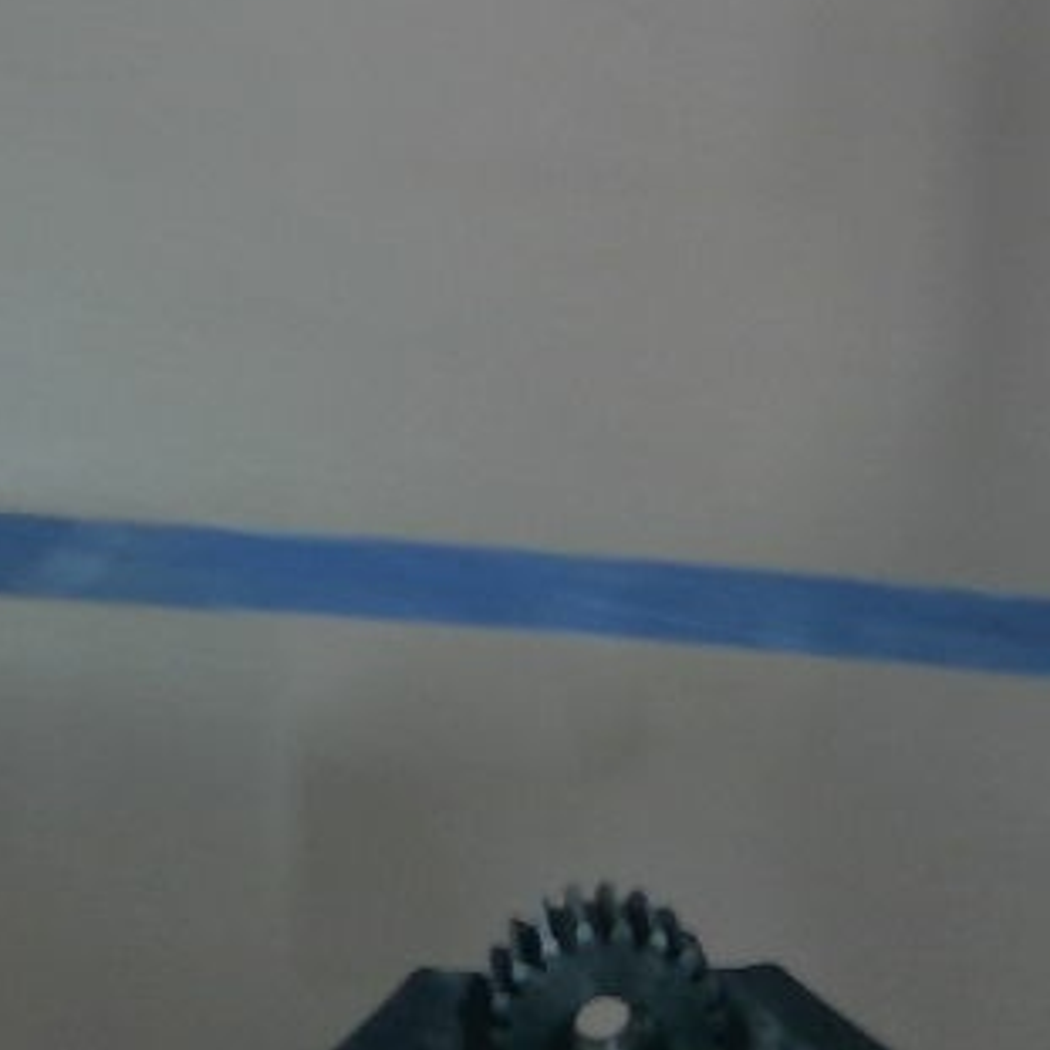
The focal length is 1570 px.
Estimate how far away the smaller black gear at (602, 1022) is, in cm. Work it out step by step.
Physical size: about 2.1 cm
Endpoints: (490, 1029), (726, 1015)
Size in pixels = sqrt((726 - 490)^2 + (1029 - 1015)^2) = 236 px
Depth = focal length * physical size / size in pixels = 1570 * 2.1 / 236 = 14.0 cm
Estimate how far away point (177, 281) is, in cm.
19.0
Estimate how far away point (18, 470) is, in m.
0.191
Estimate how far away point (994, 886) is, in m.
0.199
